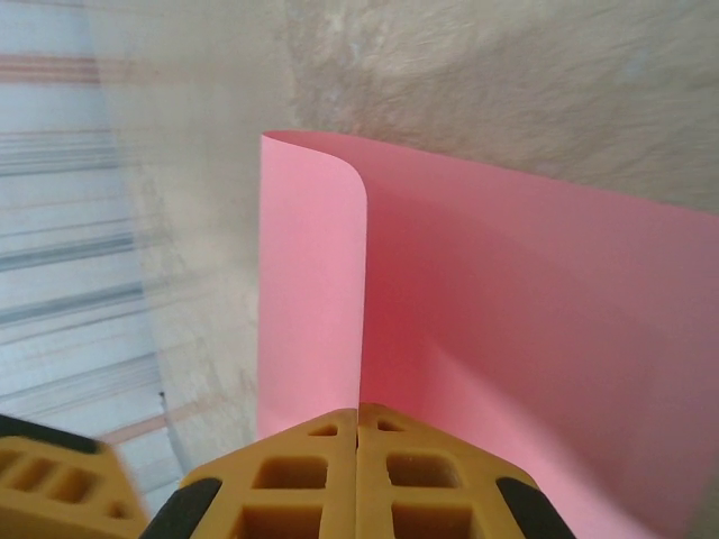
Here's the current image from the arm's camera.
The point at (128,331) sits 639 millimetres from the camera.
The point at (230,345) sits 272 millimetres from the camera.
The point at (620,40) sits 62 millimetres from the camera.
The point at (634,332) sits 68 millimetres from the camera.
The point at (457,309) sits 96 millimetres from the camera.
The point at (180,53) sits 234 millimetres from the camera.
